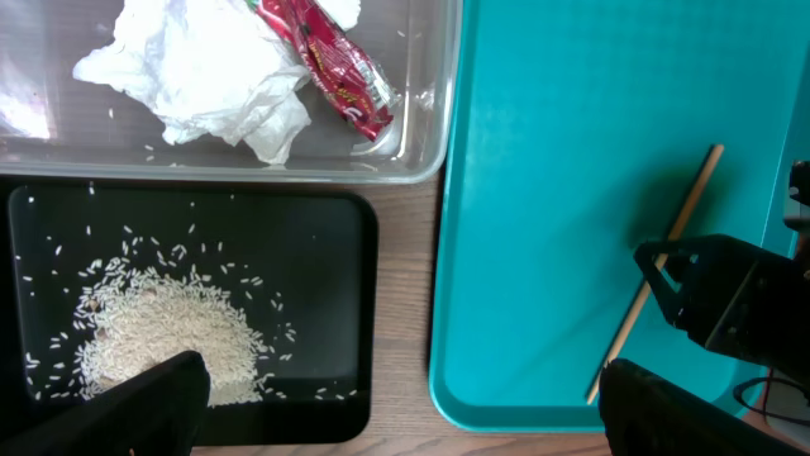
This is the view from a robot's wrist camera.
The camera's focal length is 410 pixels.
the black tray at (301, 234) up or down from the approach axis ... Down
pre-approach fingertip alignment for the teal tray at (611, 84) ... 6.3 inches to the right, then 1.3 inches up
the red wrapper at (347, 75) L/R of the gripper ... Left
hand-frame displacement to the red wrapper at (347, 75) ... 1.5 inches to the left, then 1.8 inches up, then 8.4 inches forward
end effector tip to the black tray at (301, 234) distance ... 9.1 inches
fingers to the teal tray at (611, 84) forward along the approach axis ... 10.4 inches
